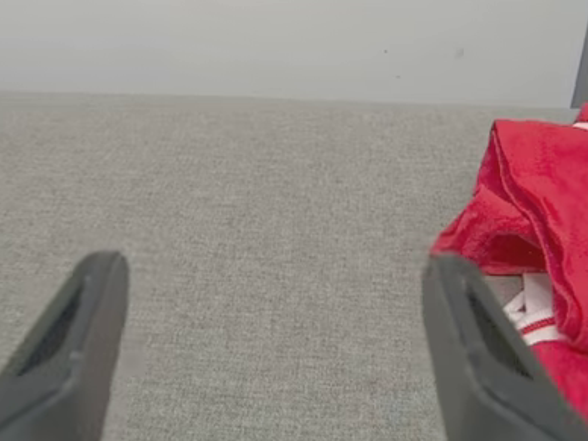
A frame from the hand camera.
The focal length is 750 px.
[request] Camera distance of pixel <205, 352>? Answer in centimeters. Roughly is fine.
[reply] 26 centimeters.
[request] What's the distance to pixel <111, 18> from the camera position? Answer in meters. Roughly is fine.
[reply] 0.67 meters.
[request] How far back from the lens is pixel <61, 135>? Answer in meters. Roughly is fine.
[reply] 0.39 meters.
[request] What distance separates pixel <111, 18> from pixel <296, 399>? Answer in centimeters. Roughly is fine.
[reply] 51 centimeters.
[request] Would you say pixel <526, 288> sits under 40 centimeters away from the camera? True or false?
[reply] True.
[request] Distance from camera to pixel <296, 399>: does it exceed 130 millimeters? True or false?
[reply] True.
